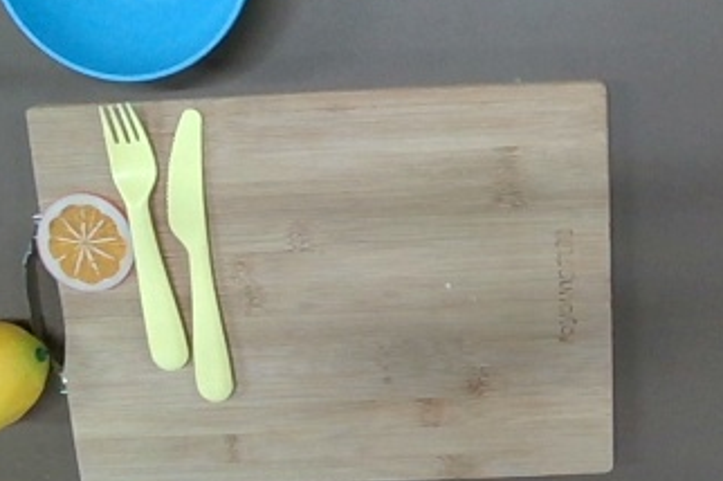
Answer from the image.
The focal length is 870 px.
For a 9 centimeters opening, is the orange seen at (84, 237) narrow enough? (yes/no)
yes
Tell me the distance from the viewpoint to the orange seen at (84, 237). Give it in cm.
49.9 centimeters
